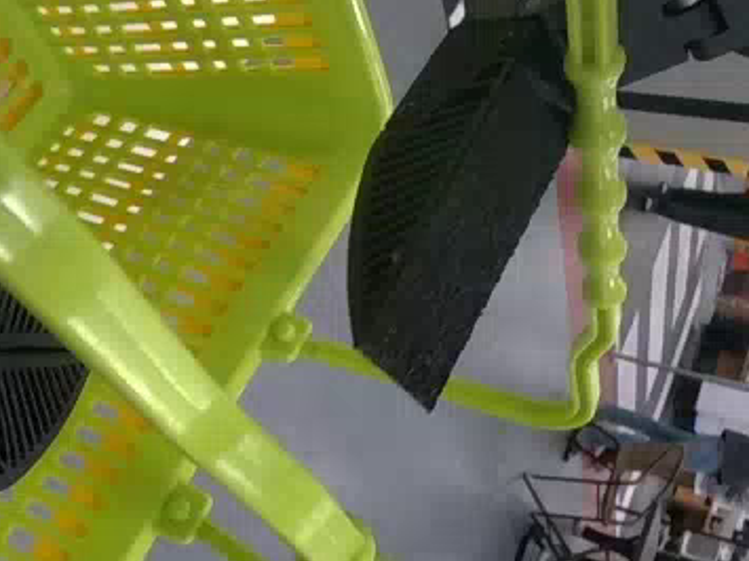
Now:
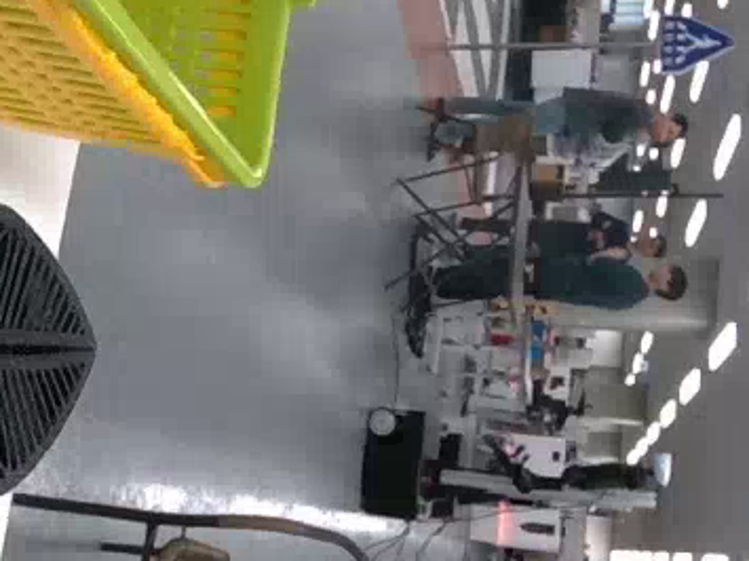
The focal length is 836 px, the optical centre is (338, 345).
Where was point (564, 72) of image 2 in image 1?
[733, 406]
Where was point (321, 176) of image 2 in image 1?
[437, 455]
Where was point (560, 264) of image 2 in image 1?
out of view
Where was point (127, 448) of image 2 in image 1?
out of view
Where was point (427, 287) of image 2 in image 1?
out of view
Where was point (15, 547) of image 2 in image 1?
out of view
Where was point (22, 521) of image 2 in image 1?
out of view
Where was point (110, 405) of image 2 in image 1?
out of view
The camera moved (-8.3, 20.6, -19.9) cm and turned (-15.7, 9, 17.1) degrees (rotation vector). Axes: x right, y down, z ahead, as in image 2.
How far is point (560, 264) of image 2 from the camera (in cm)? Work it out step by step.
Match in image 1: out of view, so can't triangulate
Estimated depth ~ 553.2 cm
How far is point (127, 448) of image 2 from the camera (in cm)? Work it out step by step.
Match in image 1: out of view, so can't triangulate
Estimated depth ~ 214.5 cm
